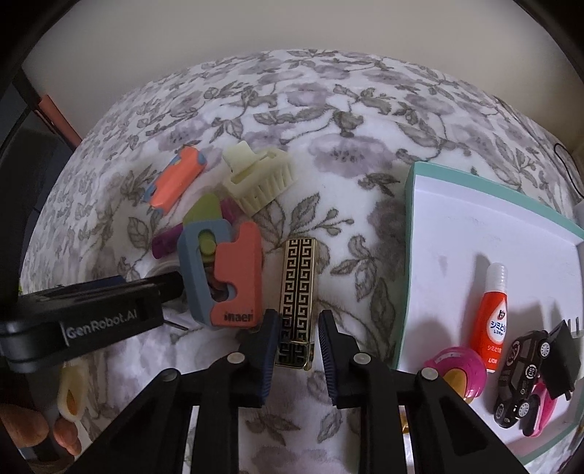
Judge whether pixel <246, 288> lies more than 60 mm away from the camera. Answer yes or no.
Yes.

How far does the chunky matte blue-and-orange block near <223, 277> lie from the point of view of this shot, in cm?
12.9 cm.

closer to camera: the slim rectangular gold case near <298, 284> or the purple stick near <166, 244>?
The slim rectangular gold case.

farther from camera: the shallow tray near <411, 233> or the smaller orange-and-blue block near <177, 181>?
The smaller orange-and-blue block.

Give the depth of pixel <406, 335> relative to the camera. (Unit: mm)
124 mm.

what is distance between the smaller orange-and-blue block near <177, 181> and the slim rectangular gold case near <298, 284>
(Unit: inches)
5.8 in.

